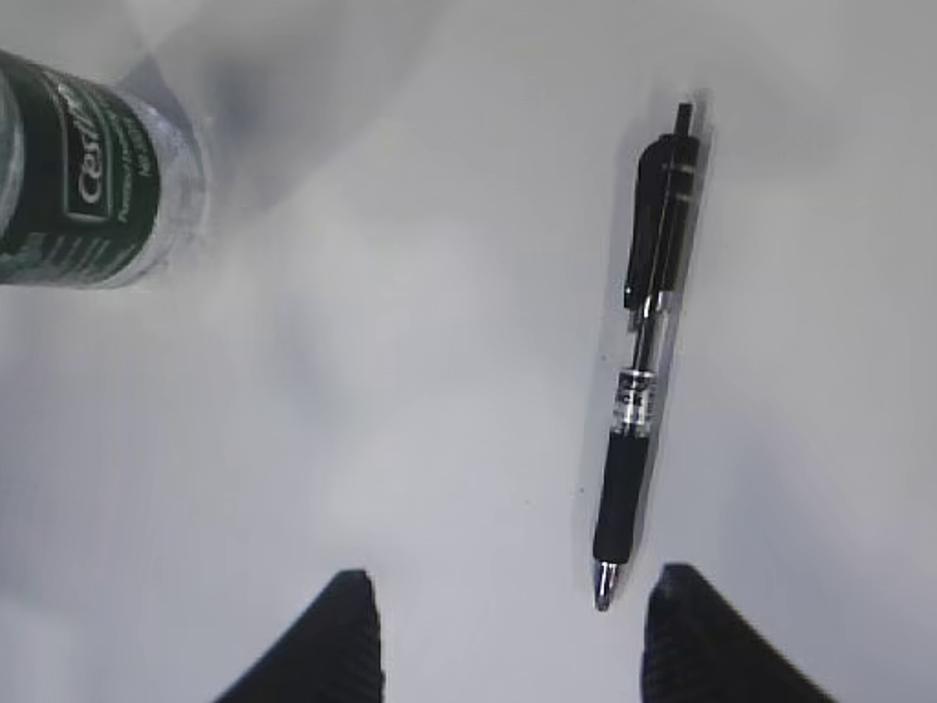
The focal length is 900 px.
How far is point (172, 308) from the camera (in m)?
0.30
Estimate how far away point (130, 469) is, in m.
0.31
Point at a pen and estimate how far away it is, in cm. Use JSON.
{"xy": [667, 174], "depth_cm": 24.9}
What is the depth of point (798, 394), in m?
0.26
